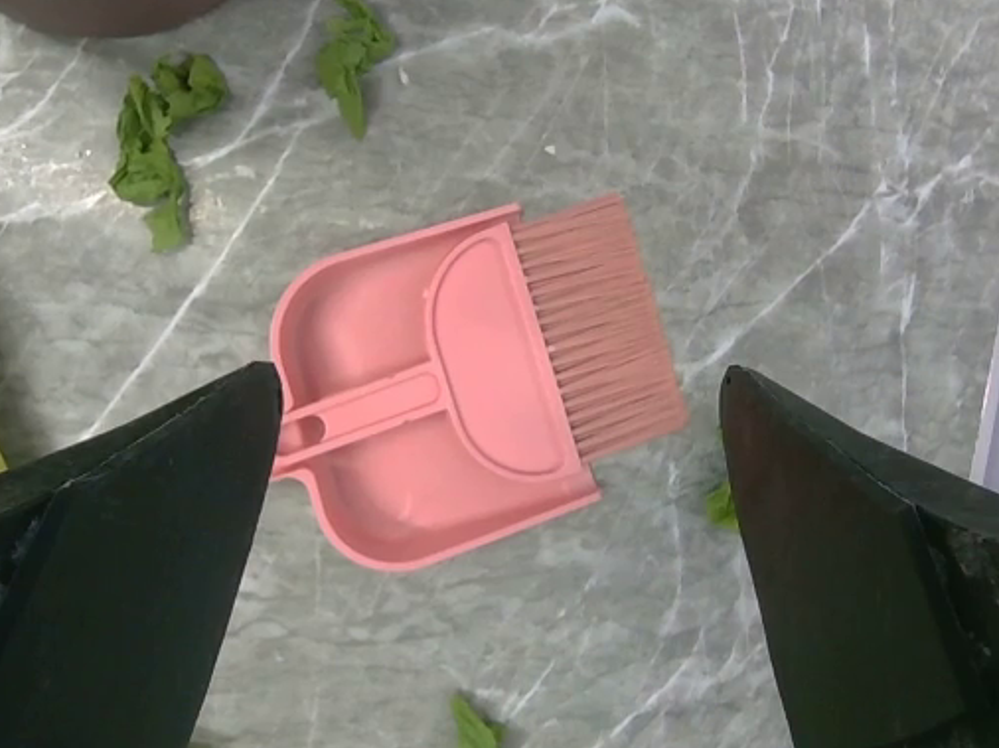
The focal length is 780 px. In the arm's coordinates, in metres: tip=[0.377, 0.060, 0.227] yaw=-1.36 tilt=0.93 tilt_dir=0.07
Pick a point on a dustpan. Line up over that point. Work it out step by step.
Dustpan: at (405, 500)
Where the gripper would land: (436, 350)
Error right in the picture ≈ -0.013 m
Error up in the picture ≈ -0.069 m
Picture right, in the arm's axes = (cos(yaw), sin(yaw)) = (cos(-1.36), sin(-1.36)) = (0.209, -0.978)
Picture up, in the arm's axes = (-sin(yaw), cos(yaw)) = (0.978, 0.209)
Move = error right × picture right + error up × picture up = -0.013 × (0.209, -0.978) + (-0.069) × (0.978, 0.209) = (-0.070, -0.002) m
Goal = tip + move = (0.377, 0.060) + (-0.070, -0.002) = (0.307, 0.058) m
Length of the move = √((-0.070)² + (-0.002)²) = 0.070 m
Already lined up (within 0.02 m)? 0.070 ≥ 0.02, so no
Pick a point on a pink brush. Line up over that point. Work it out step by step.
Pink brush: at (537, 375)
Where the gripper would land: (436, 350)
Error right in the picture ≈ 0.048 m
Error up in the picture ≈ -0.012 m
Picture right, in the arm's axes = (cos(yaw), sin(yaw)) = (cos(-1.36), sin(-1.36)) = (0.209, -0.978)
Picture up, in the arm's axes = (-sin(yaw), cos(yaw)) = (0.978, 0.209)
Move = error right × picture right + error up × picture up = 0.048 × (0.209, -0.978) + (-0.012) × (0.978, 0.209) = (-0.002, -0.049) m
Goal = tip + move = (0.377, 0.060) + (-0.002, -0.049) = (0.375, 0.011) m
Length of the move = √((-0.002)² + (-0.049)²) = 0.049 m
Already lined up (within 0.02 m)? 0.049 ≥ 0.02, so no
